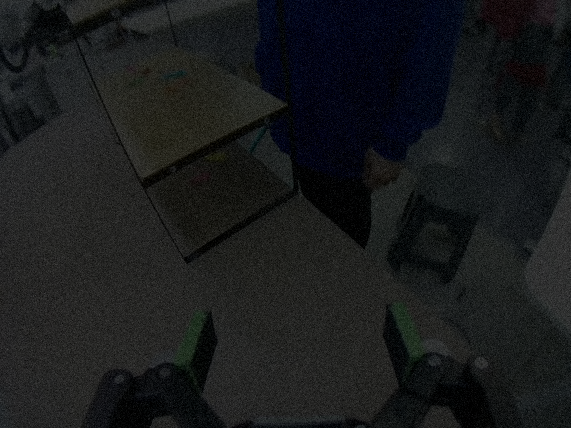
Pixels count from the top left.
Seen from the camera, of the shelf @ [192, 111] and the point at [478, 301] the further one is the point at [478, 301].
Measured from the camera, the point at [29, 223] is fifty-three centimetres away.
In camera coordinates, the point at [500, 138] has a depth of one hundred eighty-one centimetres.
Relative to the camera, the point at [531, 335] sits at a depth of one hundred four centimetres.
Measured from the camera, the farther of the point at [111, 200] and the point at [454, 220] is the point at [454, 220].
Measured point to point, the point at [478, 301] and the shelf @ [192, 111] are one hundred thirty-three centimetres apart.
